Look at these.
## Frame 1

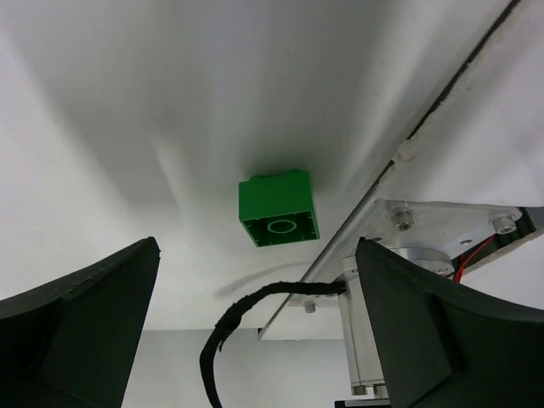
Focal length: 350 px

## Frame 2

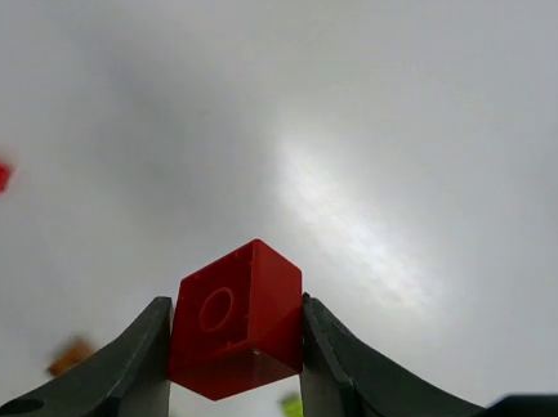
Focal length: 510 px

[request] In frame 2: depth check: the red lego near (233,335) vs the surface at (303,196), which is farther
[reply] surface at (303,196)
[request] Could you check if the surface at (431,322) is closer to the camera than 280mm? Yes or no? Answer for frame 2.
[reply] No
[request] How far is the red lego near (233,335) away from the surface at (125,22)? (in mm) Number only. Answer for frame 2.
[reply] 267
